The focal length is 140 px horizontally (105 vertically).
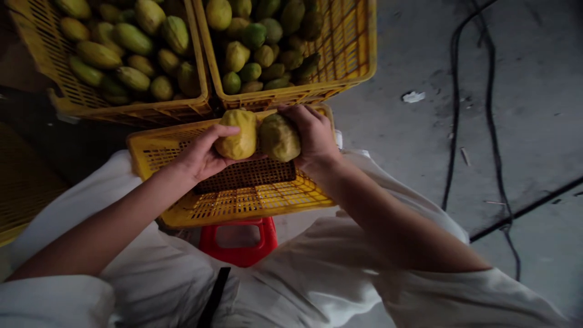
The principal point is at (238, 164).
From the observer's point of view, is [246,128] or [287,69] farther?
[287,69]

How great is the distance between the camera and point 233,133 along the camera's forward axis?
0.164 metres

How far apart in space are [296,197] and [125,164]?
19.75 inches

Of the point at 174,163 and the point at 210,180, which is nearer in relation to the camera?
the point at 174,163

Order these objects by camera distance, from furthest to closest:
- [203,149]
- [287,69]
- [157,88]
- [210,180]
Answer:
1. [210,180]
2. [287,69]
3. [157,88]
4. [203,149]

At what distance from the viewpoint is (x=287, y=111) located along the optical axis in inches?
6.45

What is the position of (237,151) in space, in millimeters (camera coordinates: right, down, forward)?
(-1, -22, 184)

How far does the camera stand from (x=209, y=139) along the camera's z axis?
16.3 centimetres

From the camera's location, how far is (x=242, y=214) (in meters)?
0.395

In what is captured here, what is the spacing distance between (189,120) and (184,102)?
192 mm

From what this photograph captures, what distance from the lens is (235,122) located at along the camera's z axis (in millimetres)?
174

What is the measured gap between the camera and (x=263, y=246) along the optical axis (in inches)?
18.18

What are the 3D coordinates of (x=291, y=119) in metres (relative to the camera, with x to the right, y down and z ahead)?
(0.062, -0.068, 0.165)

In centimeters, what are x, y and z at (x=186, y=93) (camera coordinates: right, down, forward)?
(-13.2, -24.1, 36.4)

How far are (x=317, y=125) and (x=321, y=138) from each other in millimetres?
20

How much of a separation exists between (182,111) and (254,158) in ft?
1.103

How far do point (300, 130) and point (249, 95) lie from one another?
219 millimetres

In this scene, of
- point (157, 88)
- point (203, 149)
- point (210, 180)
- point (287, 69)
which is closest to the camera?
point (203, 149)

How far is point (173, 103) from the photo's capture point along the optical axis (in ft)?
1.068

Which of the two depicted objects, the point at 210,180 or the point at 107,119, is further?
the point at 210,180

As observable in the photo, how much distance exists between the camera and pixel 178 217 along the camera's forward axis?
1.414 ft

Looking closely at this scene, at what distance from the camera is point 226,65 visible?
0.399m

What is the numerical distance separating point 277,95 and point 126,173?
43.9 centimetres
